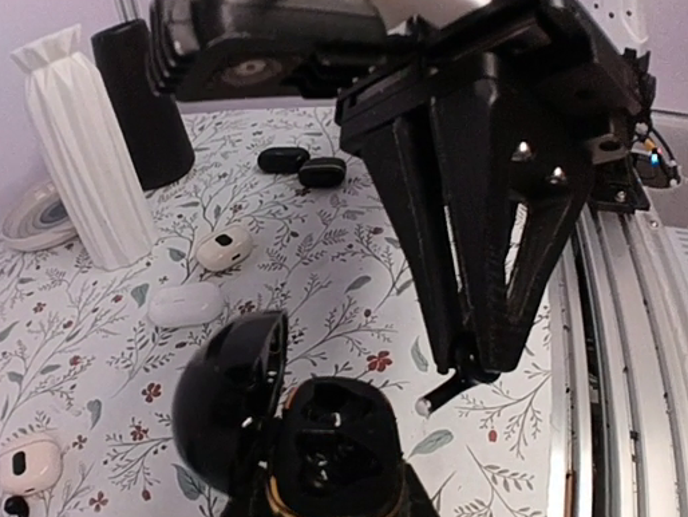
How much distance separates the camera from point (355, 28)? Close to 9.5 centimetres.
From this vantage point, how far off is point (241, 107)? The depth is 81.3 centimetres.
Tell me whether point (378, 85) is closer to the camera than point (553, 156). No
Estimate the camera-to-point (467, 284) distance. The camera is 12.3 centimetres from point (467, 284).
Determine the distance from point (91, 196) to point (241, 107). Approximately 49.4 centimetres.
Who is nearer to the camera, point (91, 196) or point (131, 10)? Closer: point (91, 196)
